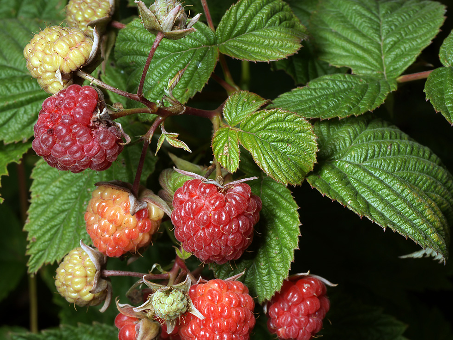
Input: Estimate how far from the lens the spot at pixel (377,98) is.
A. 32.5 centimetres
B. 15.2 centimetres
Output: B. 15.2 centimetres
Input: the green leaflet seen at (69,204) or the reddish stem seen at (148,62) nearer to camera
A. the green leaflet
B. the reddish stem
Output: B. the reddish stem
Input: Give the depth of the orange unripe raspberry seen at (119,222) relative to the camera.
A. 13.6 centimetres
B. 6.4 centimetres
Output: A. 13.6 centimetres
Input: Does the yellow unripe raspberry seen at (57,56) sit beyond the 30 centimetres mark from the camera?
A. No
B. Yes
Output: A. No
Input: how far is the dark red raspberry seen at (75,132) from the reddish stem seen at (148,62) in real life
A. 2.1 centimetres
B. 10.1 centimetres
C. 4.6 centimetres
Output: A. 2.1 centimetres
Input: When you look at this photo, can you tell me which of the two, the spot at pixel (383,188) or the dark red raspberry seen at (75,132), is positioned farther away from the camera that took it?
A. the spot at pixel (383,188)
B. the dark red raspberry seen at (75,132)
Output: A. the spot at pixel (383,188)
